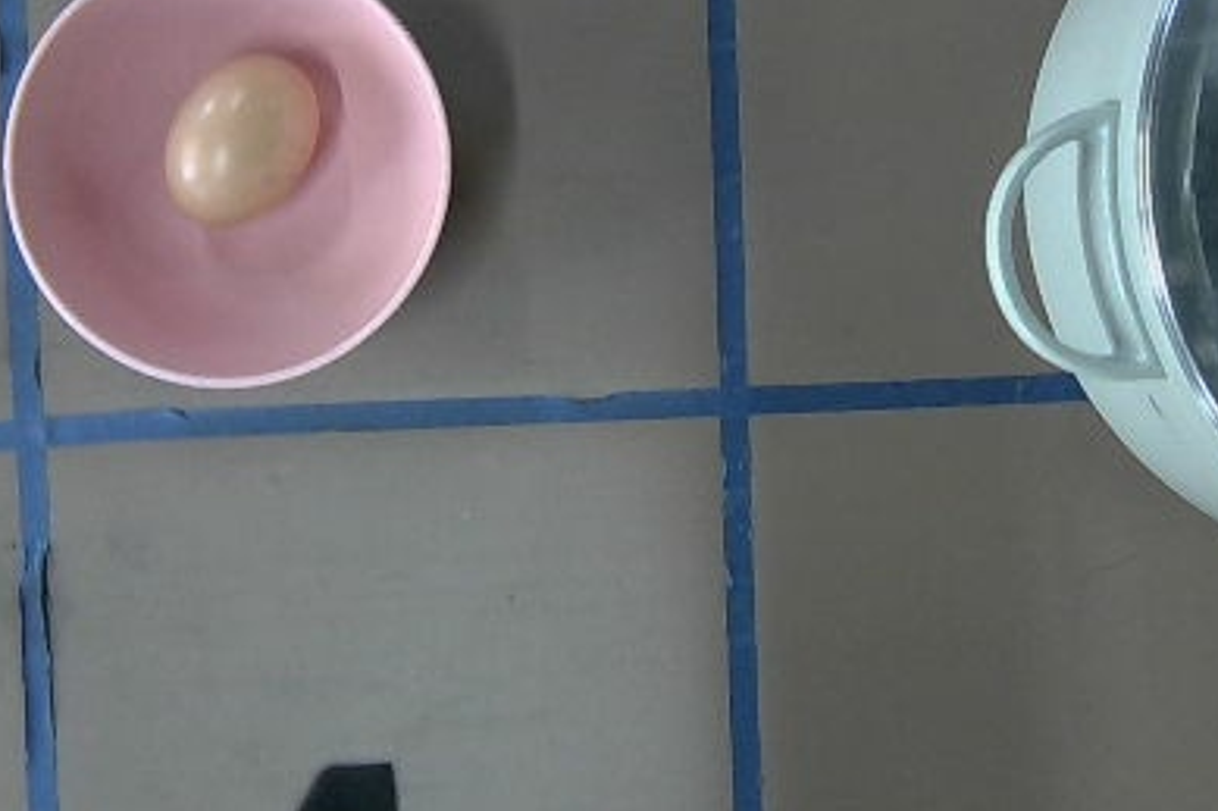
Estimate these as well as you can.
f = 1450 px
- Can you estimate how wide the egg at pixel (x=248, y=126) actually is in inches? Round it. Digits only.
= 2
